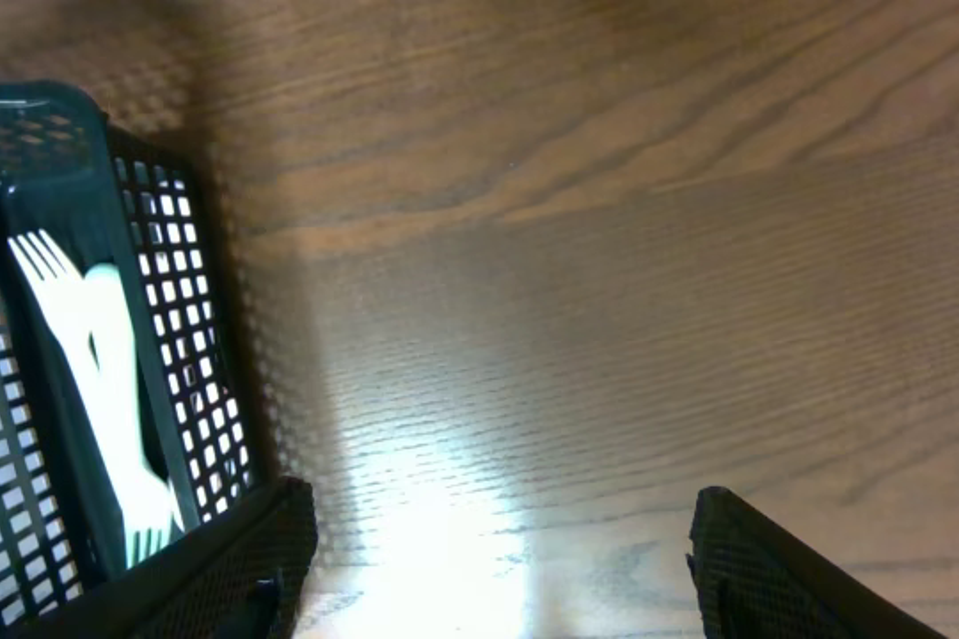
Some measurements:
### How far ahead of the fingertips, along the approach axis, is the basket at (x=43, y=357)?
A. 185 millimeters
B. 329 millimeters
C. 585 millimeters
A

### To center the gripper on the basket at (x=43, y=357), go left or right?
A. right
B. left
B

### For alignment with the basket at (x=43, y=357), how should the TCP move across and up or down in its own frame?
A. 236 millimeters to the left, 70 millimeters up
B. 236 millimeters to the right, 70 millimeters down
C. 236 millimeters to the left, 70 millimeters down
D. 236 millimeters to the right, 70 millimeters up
C

